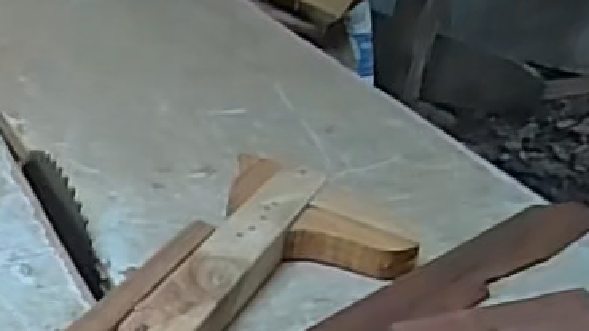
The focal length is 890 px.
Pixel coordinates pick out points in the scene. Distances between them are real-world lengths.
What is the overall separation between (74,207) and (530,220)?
403 millimetres

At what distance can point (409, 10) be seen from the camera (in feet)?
9.57

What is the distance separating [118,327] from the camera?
1.758ft

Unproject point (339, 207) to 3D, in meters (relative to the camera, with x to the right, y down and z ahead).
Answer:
(0.035, 0.033, 0.713)

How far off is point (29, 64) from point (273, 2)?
981mm

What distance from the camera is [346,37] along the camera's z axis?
6.630 feet

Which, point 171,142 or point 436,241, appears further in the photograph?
point 171,142

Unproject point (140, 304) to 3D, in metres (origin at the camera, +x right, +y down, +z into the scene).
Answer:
(-0.096, 0.087, 0.554)

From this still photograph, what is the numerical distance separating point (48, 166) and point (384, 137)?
0.37m

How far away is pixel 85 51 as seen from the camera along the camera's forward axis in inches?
40.96

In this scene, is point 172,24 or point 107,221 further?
point 172,24

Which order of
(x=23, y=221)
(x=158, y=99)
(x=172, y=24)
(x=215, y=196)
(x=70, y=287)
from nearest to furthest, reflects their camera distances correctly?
(x=70, y=287), (x=23, y=221), (x=215, y=196), (x=158, y=99), (x=172, y=24)

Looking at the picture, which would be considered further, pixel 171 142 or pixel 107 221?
pixel 171 142

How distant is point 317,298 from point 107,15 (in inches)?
24.87

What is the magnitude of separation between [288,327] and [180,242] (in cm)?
9.6

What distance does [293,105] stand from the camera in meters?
0.98

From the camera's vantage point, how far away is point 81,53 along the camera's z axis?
3.399 ft

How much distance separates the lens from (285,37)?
3.760 feet

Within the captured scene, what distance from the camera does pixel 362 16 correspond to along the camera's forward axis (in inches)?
83.08

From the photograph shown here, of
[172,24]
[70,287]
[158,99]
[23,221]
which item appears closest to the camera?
[70,287]

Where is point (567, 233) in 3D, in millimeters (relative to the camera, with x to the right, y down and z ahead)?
(235, 58, 802)

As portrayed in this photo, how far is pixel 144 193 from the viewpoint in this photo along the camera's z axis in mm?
753

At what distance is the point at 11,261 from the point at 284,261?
207mm
